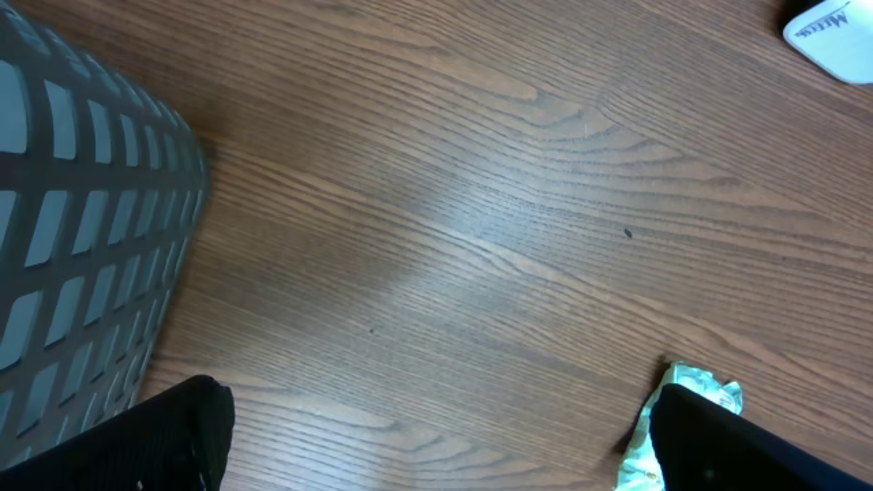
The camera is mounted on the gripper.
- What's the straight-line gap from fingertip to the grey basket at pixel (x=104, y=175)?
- Approximately 15.4 centimeters.
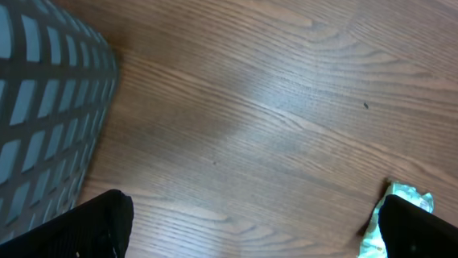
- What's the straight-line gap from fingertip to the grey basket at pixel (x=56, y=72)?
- Approximately 15.3 centimeters.
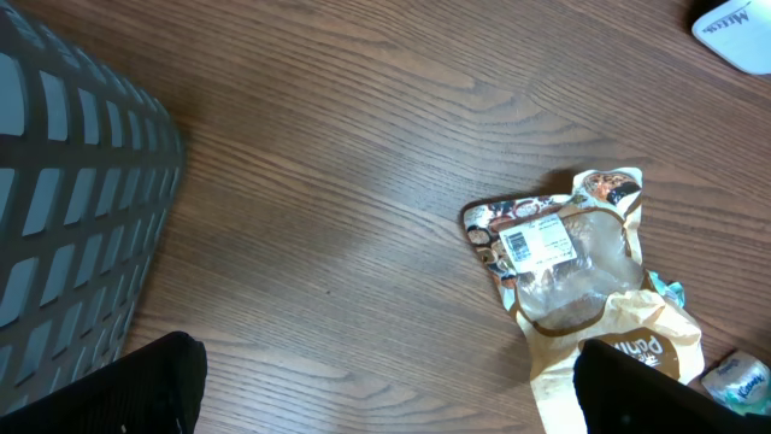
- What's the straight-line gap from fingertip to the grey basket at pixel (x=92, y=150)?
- Approximately 15.3 centimeters.
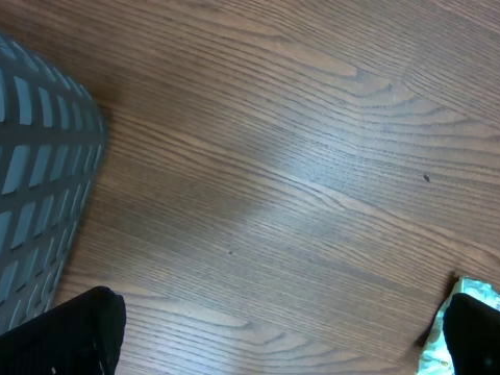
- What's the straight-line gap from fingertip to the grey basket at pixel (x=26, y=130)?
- Approximately 15.3 centimeters.
